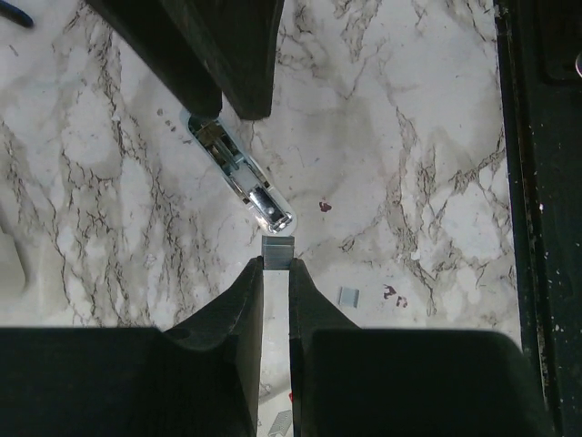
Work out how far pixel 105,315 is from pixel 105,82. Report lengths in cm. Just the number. 19.1
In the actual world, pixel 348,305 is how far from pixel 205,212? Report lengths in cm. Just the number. 13.0
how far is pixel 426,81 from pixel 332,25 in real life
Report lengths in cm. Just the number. 9.1
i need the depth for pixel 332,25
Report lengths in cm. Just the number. 29.3
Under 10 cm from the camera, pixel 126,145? No
